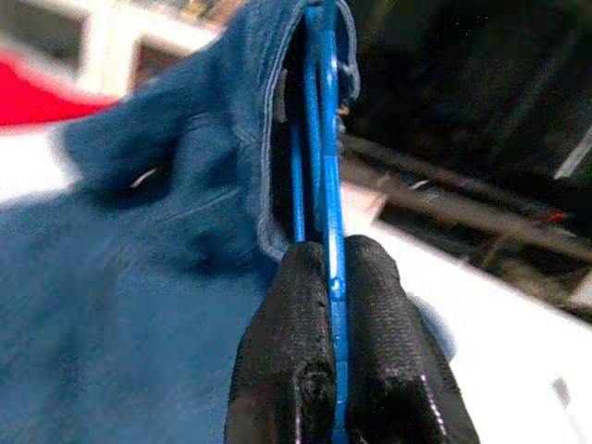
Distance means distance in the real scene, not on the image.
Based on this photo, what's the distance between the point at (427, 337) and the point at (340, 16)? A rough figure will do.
10 centimetres
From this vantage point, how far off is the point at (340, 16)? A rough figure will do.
12 centimetres
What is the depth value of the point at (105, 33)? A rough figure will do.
94 centimetres
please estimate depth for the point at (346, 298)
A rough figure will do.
7 centimetres
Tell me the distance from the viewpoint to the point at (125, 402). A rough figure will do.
17 centimetres
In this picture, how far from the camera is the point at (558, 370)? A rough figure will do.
43 centimetres
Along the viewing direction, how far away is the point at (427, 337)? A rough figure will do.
6 centimetres
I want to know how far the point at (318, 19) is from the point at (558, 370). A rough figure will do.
50 centimetres
